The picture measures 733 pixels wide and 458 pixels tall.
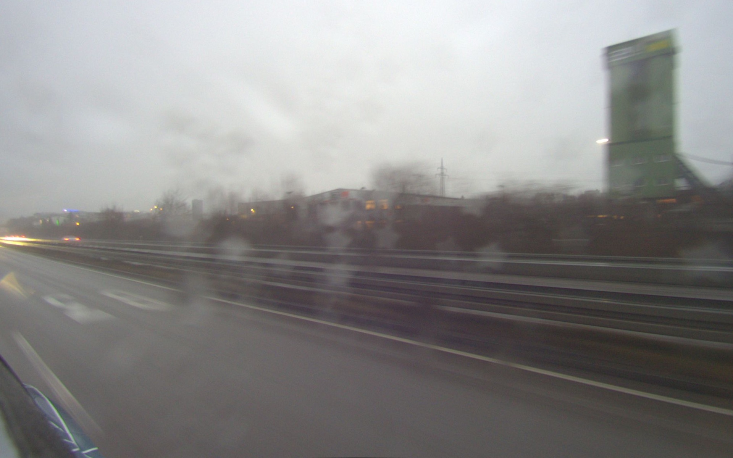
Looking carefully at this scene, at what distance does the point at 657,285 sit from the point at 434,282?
3332 millimetres

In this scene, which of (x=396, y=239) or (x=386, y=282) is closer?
(x=386, y=282)

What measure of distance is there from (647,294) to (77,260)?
28.8 m

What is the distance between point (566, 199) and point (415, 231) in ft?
30.9

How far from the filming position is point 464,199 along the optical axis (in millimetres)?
24522

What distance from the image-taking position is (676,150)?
48193 mm

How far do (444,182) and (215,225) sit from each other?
28.6 m

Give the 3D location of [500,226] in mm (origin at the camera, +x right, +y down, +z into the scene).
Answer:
(7303, -86, 19892)

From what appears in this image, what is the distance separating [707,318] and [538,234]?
52.1ft

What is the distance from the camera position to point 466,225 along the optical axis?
21.8 meters

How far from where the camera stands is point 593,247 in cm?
1708

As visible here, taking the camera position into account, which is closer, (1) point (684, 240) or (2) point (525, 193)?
(1) point (684, 240)

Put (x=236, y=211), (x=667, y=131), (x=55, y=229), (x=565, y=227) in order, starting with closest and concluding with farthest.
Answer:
1. (x=55, y=229)
2. (x=565, y=227)
3. (x=236, y=211)
4. (x=667, y=131)

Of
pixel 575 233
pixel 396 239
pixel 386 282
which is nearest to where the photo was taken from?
pixel 386 282

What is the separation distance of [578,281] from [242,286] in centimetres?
880

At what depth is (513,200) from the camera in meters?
19.6

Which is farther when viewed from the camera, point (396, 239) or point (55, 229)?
point (396, 239)

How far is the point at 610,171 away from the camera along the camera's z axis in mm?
52935

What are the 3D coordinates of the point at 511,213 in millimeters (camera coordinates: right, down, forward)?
(7802, -709, 19703)

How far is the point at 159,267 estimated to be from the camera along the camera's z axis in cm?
1398

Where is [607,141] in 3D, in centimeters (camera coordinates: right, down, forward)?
(3463, -1184, 5351)

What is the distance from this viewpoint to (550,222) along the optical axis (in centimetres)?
2078

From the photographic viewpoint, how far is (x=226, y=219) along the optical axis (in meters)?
44.5
